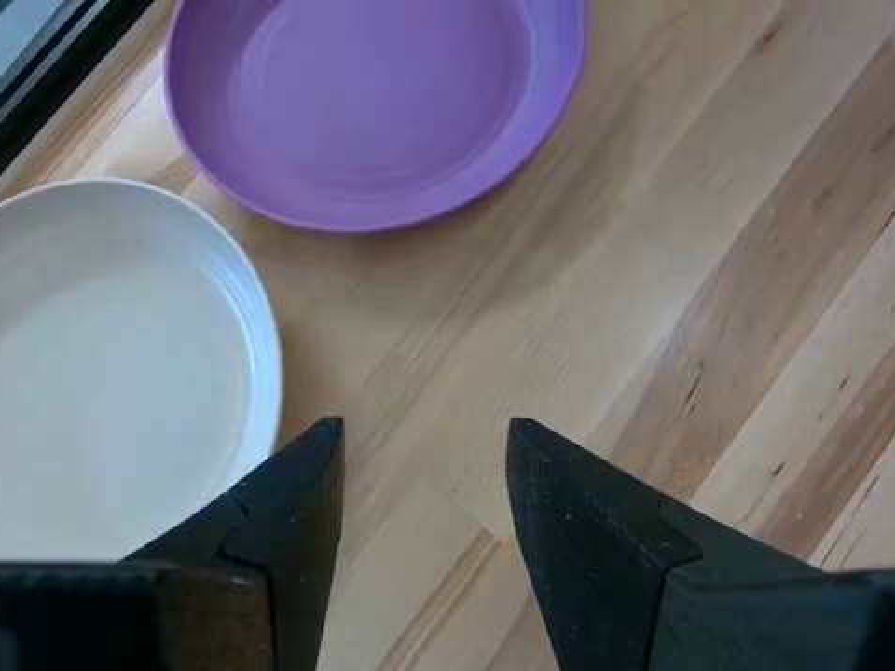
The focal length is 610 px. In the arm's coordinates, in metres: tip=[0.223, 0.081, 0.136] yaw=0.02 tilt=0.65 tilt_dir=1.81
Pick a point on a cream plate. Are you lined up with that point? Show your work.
Cream plate: at (58, 373)
Spot straight below the gripper: (463, 484)
Gap right in the image: about -0.191 m
Gap up in the image: about 0.054 m
Image right, in the arm's axes = (cos(yaw), sin(yaw)) = (cos(0.02), sin(0.02)) = (1.000, 0.020)
Image up, in the arm's axes = (-sin(yaw), cos(yaw)) = (-0.020, 1.000)
Move = gap right * image right + gap up * image up = -0.191 * (1.000, 0.020) + 0.054 * (-0.020, 1.000) = (-0.192, 0.050) m
Goal = tip + move = (0.223, 0.081) + (-0.192, 0.050) = (0.031, 0.131) m
Length of the move = sqrt((-0.192)^2 + 0.050^2) = 0.198 m
Lined up (within 0.02 m)? 0.198 >= 0.02, so no
